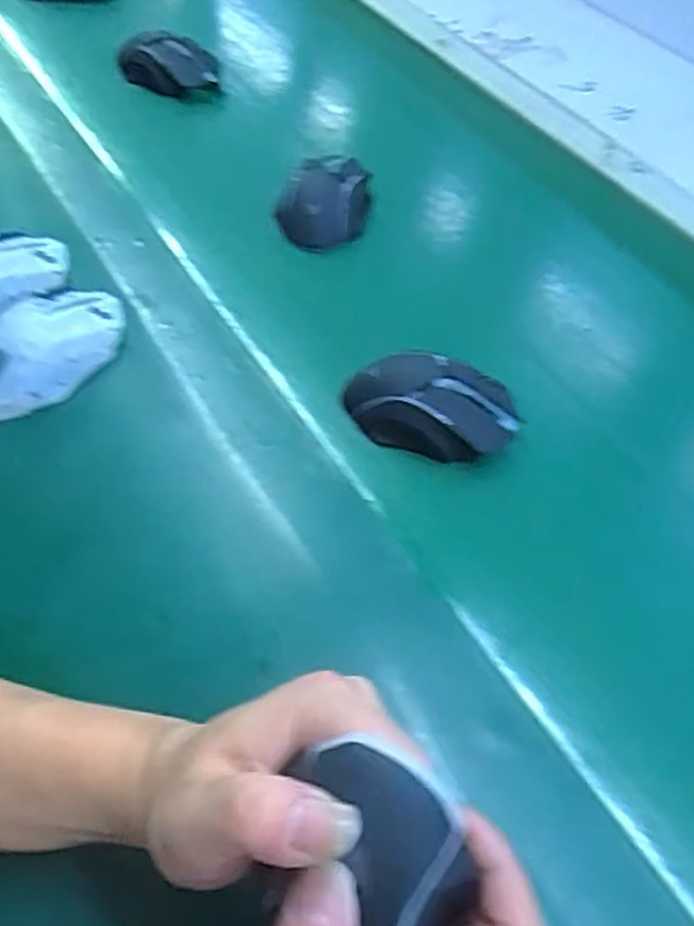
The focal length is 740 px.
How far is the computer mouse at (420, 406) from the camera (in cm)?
49.1
